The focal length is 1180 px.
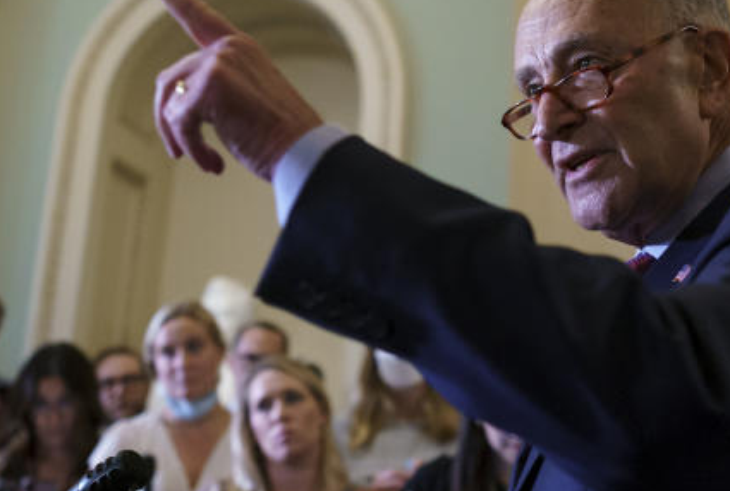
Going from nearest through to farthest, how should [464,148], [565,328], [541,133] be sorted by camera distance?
[565,328]
[541,133]
[464,148]

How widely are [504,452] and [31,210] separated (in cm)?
477

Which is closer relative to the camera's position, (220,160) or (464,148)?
(220,160)

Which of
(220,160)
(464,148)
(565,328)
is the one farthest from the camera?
(464,148)

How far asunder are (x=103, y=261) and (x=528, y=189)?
9.85ft

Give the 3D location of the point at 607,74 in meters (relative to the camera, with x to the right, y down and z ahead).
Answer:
(0.25, -0.18, 1.20)

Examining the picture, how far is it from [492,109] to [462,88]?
0.21 m

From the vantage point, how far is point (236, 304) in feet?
20.5

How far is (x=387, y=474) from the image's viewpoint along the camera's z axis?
12.1 ft

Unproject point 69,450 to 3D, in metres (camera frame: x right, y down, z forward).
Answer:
(-1.00, 0.70, 4.14)

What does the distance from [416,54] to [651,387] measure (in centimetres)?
607

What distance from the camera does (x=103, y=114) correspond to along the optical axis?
725 cm

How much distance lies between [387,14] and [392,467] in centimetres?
348

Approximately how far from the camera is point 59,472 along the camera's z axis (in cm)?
406

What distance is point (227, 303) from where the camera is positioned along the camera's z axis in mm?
6268

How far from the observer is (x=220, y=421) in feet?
13.1

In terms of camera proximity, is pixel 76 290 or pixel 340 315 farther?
pixel 76 290

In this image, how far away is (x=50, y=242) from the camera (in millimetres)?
7018

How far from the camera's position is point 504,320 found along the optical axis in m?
0.81

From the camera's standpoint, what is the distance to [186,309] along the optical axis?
410 centimetres

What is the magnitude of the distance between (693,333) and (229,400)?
4.13 m

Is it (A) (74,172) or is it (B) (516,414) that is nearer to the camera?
(B) (516,414)

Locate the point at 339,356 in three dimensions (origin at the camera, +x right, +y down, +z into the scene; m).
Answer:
(-0.16, 0.70, 7.55)
